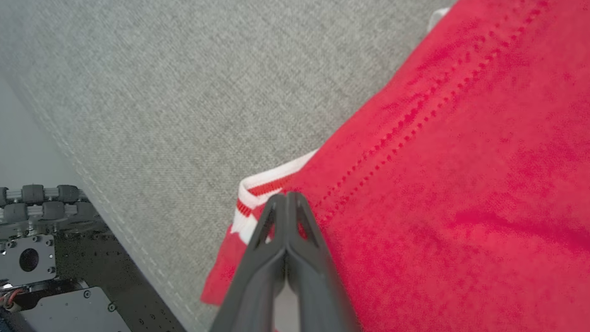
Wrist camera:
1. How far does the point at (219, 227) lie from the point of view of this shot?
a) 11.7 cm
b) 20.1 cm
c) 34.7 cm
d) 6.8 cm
a
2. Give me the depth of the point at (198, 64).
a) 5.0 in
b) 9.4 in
a
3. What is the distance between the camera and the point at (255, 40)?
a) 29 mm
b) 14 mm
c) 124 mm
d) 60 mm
c
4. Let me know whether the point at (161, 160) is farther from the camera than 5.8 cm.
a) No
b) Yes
b
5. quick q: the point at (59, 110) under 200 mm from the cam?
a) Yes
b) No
a
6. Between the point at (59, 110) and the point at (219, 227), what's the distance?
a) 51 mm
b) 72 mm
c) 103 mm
c
